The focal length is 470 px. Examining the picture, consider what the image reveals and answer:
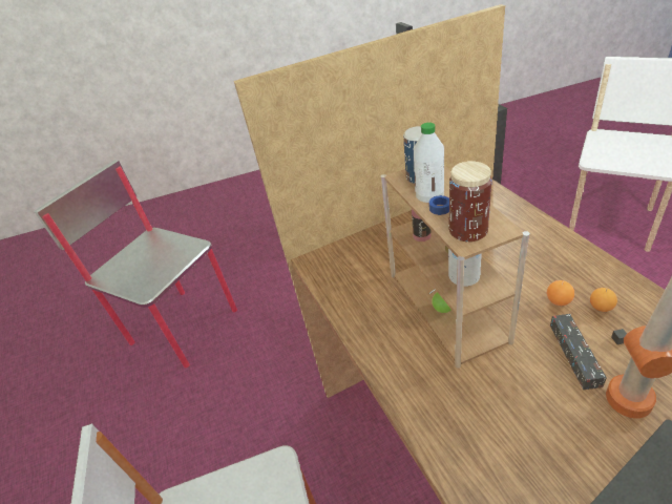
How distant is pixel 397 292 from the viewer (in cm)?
133.4

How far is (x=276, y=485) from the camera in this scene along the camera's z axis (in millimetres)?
1309

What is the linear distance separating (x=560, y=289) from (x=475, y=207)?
472 mm

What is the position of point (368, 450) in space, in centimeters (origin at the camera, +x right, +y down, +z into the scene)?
(12.8, 77.6, 181.5)

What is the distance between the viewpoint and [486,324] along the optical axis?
3.888ft

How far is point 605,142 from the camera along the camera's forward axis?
2399mm

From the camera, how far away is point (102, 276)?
85.35 inches

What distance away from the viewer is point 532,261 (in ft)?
4.403

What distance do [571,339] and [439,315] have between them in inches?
12.73

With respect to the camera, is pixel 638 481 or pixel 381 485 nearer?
pixel 638 481

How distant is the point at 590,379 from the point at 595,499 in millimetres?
246

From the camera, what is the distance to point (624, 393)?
3.105 ft

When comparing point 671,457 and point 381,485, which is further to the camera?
point 381,485

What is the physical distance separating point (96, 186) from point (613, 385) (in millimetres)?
2083

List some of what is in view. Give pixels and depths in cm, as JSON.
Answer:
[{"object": "box", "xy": [578, 352], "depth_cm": 104.6}, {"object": "jar", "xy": [469, 201], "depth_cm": 85.8}, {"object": "bottle", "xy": [428, 164], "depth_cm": 98.8}]

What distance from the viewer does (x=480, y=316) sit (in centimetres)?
120.9

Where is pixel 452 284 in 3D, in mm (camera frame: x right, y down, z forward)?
(274, 75, 1081)
